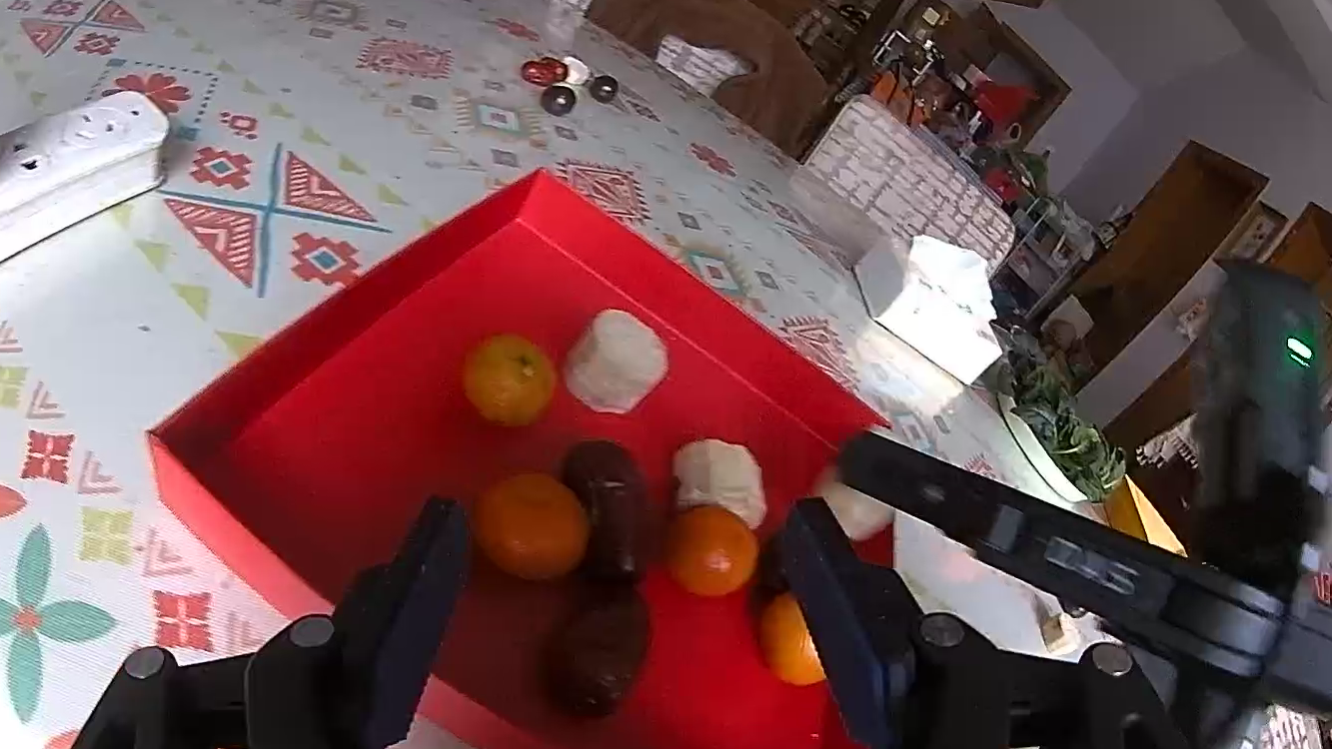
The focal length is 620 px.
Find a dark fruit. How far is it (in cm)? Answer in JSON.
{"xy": [600, 473], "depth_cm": 19.6}
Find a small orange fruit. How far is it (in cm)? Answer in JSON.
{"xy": [533, 527], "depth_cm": 17.1}
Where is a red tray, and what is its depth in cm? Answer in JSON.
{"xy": [306, 464], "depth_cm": 17.0}
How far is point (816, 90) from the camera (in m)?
0.932
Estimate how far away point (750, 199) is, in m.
0.556
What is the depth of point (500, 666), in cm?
16.0
